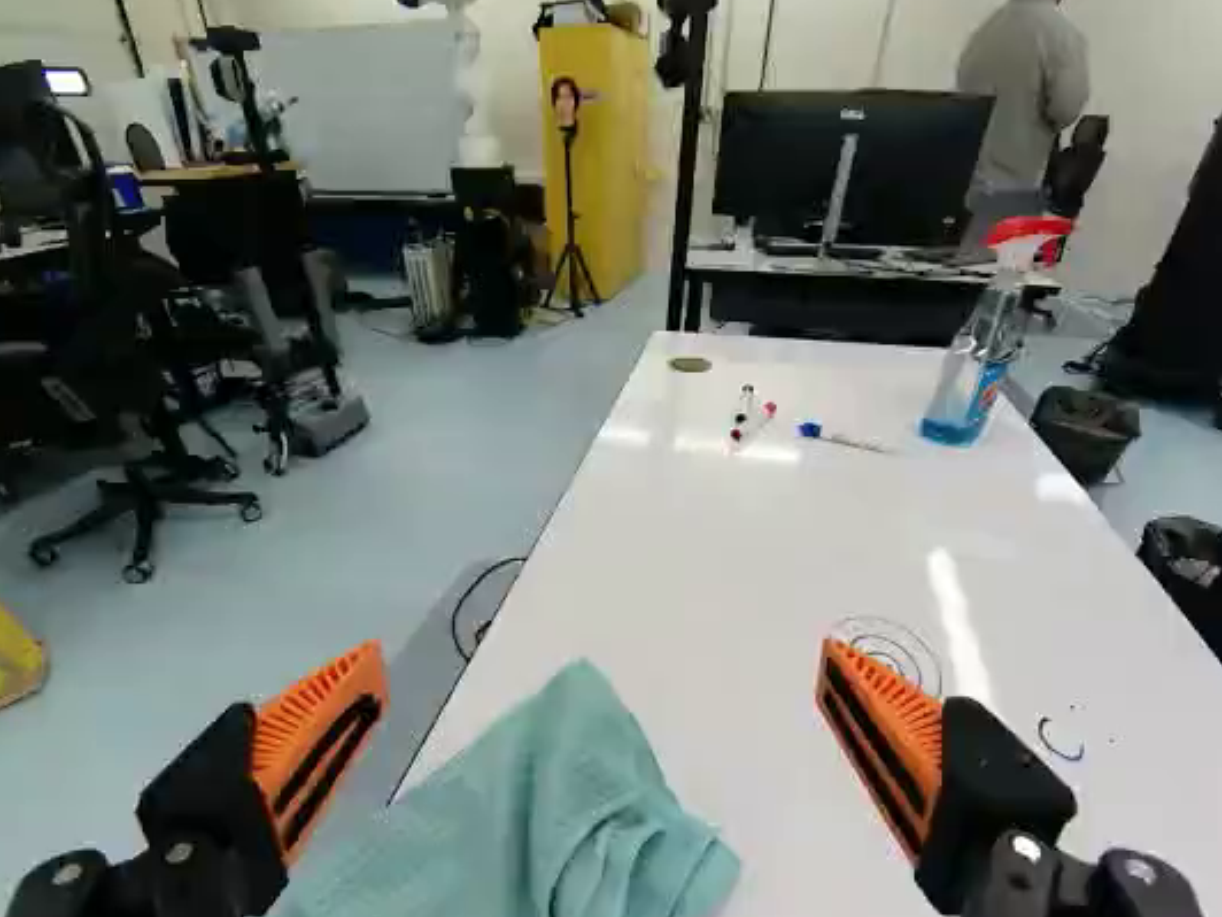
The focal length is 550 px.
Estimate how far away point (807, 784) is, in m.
0.355
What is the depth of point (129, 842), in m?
1.070
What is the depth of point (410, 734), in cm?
125.6
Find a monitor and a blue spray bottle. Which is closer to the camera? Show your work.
Monitor: at (919, 141), depth ~ 155.4 cm
Blue spray bottle: at (984, 348), depth ~ 67.5 cm
Compare the depths: 67.5 < 155.4
Closer to the camera: blue spray bottle
